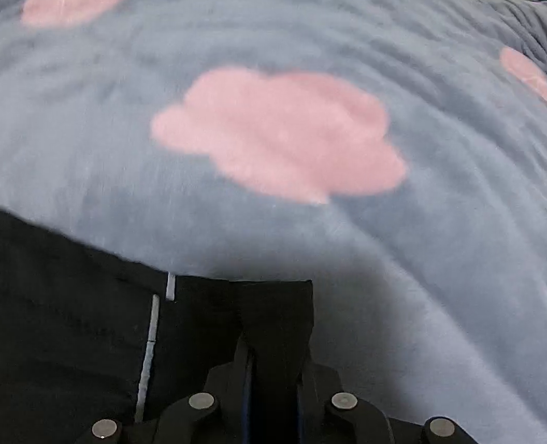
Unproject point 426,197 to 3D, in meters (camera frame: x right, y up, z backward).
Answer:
(0.091, 0.016, -0.175)

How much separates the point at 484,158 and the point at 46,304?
29.8 centimetres

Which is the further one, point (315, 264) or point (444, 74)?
point (444, 74)

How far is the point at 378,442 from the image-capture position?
5.6 cm

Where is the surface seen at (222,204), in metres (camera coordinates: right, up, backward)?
(-0.026, 0.009, -0.161)

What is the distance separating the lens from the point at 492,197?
18.2cm

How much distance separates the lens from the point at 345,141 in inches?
7.60

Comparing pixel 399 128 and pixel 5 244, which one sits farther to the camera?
pixel 399 128

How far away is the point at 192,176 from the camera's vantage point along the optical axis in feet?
0.558

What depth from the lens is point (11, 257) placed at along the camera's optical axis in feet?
0.448

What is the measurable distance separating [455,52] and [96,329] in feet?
1.377

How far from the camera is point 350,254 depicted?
152mm

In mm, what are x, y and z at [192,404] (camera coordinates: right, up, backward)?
(-21, -46, -70)

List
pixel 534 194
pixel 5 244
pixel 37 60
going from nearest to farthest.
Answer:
pixel 5 244 → pixel 534 194 → pixel 37 60

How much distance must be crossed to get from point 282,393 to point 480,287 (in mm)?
130

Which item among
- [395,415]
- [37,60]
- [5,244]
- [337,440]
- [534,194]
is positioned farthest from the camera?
[37,60]

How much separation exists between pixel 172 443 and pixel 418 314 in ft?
0.410

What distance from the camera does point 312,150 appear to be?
187mm

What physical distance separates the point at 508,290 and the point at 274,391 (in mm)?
152

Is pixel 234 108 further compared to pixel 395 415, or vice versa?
pixel 234 108

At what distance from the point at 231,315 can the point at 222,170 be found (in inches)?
3.24

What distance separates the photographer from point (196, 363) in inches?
4.62

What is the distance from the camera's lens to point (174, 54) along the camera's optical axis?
0.804ft
